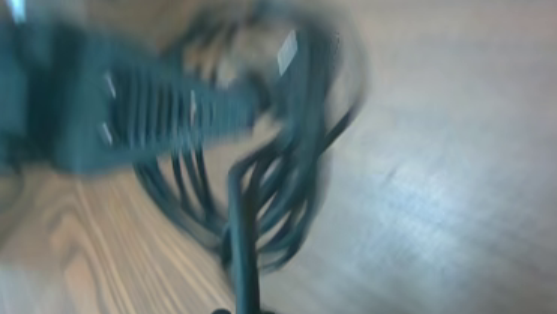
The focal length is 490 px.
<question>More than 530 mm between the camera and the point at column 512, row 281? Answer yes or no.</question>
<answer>no</answer>
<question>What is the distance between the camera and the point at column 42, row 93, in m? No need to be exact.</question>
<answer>0.20 m</answer>
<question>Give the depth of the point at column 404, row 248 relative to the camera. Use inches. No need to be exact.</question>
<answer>12 in</answer>
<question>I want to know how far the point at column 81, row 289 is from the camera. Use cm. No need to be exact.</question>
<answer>56 cm</answer>
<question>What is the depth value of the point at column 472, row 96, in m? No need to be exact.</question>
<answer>0.32 m</answer>
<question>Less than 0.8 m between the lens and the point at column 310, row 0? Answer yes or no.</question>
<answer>yes</answer>
